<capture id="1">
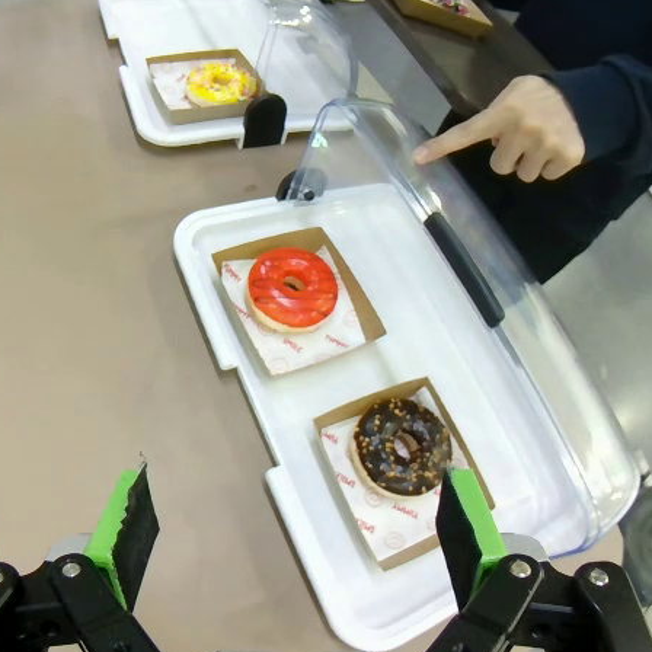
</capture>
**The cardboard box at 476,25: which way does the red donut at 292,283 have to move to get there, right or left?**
right

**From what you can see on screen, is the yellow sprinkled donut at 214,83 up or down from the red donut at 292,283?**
up

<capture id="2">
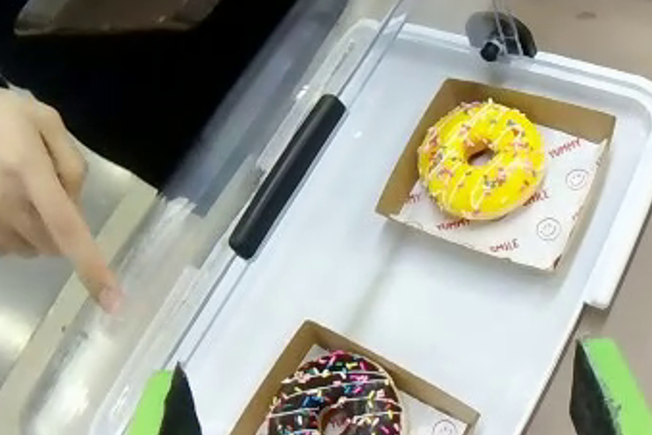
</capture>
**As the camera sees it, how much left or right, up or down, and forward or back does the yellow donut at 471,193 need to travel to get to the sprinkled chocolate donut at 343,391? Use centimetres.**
left by 9.0 cm, then down by 12.4 cm, then back by 5.8 cm

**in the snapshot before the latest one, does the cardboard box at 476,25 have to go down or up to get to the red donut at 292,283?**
down

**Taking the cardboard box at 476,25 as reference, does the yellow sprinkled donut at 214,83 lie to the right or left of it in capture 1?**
left

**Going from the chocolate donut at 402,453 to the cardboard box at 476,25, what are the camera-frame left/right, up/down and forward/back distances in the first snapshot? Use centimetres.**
right by 14.3 cm, then up by 50.2 cm, then forward by 11.6 cm

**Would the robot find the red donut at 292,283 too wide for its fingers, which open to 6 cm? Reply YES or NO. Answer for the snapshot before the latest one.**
YES

